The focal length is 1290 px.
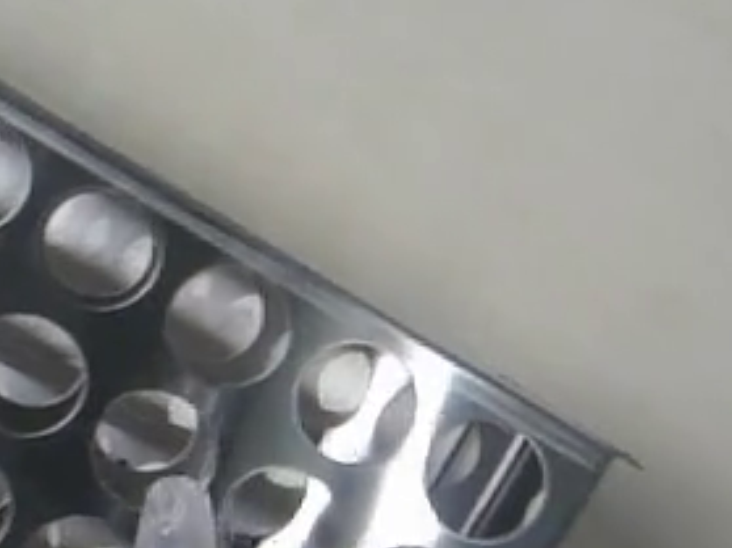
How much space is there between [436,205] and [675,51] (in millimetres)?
68

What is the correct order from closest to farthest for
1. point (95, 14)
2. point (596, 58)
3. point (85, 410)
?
point (85, 410) < point (95, 14) < point (596, 58)

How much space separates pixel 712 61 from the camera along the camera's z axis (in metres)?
0.331

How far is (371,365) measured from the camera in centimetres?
23.0

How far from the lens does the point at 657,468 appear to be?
33.0cm

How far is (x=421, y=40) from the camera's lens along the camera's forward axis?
31.7 cm

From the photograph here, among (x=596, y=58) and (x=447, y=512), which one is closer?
(x=447, y=512)

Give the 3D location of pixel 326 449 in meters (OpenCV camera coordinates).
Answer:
(-0.007, 0.031, 0.227)

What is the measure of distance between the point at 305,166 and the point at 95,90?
0.175 ft

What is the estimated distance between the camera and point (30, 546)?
21.9cm

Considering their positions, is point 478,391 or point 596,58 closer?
point 478,391

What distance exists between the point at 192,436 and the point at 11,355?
0.035 meters

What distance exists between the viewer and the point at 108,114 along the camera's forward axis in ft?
0.992

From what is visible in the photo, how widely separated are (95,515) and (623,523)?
15.6cm

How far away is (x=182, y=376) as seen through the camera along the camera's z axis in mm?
221

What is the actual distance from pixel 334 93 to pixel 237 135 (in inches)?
1.00

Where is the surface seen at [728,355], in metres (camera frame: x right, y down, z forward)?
(0.087, 0.020, 0.333)

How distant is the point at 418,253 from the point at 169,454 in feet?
0.366

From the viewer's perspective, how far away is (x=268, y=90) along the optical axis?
1.016ft

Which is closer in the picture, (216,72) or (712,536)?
(216,72)

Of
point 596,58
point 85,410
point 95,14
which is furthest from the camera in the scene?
point 596,58

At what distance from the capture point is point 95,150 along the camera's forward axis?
0.716 feet

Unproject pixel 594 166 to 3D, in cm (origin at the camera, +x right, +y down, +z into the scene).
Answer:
(5.4, -2.6, 32.6)
